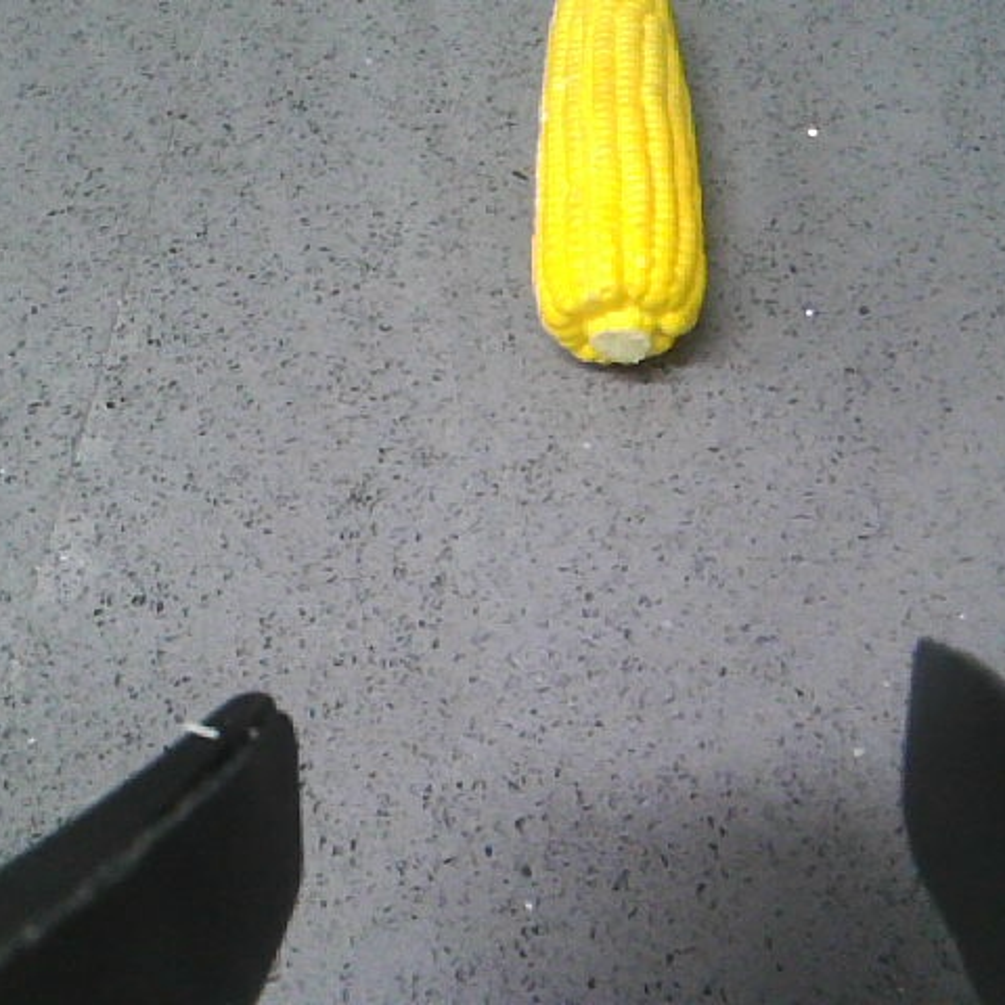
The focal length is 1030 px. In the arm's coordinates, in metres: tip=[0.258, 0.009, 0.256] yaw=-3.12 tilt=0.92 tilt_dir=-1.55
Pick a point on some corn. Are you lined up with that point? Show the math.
Corn: pixel (620, 250)
Where the gripper would land, going straight down: (617, 951)
Offset right in the image ≈ 0.006 m
Offset up in the image ≈ 0.175 m
Image right, in the arm's axes = (cos(yaw), sin(yaw)) = (cos(-3.12), sin(-3.12)) = (-1.000, -0.022)
Image up, in the arm's axes = (-sin(yaw), cos(yaw)) = (0.022, -1.000)
Move = offset right × image right + offset up × image up = 0.006 × (-1.000, -0.022) + 0.175 × (0.022, -1.000) = (-0.002, -0.175) m
Target = tip + move = (0.258, 0.009) + (-0.002, -0.175) = (0.256, -0.166) m
Distance to move = √((-0.002)² + (-0.175)²) = 0.175 m
Lined up (within 0.02 m)? 0.175 ≥ 0.02, so no
